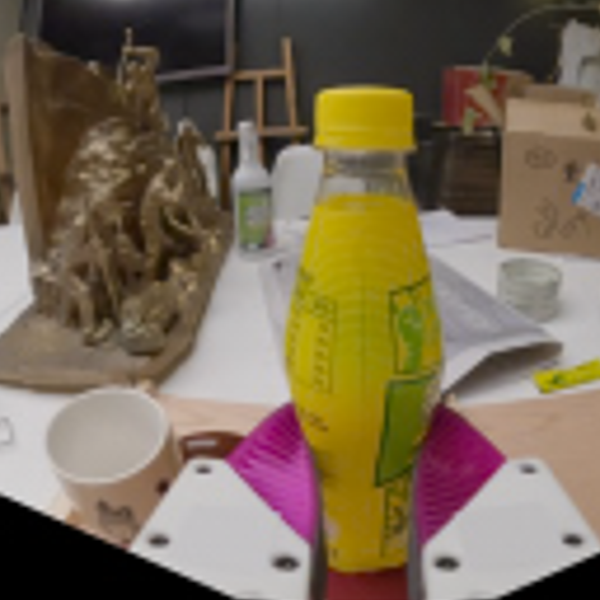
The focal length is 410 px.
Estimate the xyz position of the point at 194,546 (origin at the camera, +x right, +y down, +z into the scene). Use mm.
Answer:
(-26, 55, 76)

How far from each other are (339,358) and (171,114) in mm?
2485

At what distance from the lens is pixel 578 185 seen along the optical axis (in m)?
0.557

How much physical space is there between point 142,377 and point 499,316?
1.274ft

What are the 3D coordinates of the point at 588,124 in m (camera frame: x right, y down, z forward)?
(0.478, -0.286, 0.516)

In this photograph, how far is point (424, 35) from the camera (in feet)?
6.165

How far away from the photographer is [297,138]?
7.178ft

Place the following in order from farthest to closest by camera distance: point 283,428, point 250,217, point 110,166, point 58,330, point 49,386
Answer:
point 250,217, point 110,166, point 58,330, point 49,386, point 283,428

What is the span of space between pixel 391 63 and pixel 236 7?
971mm

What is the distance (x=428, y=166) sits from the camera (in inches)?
75.31

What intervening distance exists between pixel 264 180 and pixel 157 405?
49.1 cm

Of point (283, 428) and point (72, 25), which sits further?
point (72, 25)

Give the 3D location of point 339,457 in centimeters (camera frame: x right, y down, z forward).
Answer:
(1.1, 4.9, 12.0)

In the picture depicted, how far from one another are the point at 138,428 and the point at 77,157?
422 mm

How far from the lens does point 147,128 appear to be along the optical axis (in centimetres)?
57.4

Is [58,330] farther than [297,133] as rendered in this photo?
No

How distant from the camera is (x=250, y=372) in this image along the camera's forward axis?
41.9cm

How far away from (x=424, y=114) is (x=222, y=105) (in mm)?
1159

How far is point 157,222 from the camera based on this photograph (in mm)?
513

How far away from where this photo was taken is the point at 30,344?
1.333 feet

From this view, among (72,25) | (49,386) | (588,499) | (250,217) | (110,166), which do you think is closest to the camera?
(588,499)

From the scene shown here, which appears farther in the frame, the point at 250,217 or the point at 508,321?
the point at 250,217

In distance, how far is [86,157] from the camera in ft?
1.571
